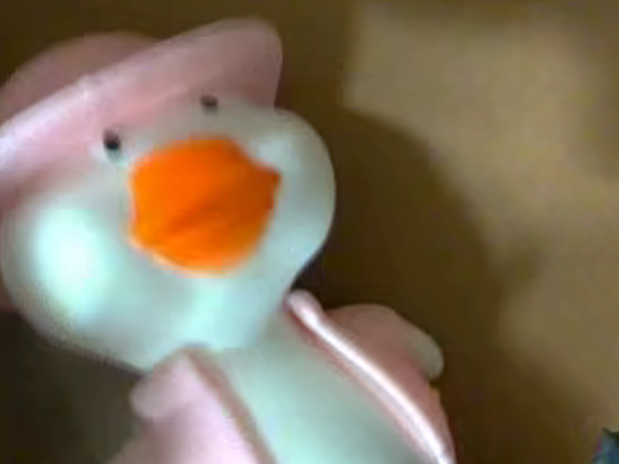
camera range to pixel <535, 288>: 14 cm.
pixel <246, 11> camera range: 13 cm.
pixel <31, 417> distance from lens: 15 cm.
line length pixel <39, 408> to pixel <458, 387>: 9 cm.
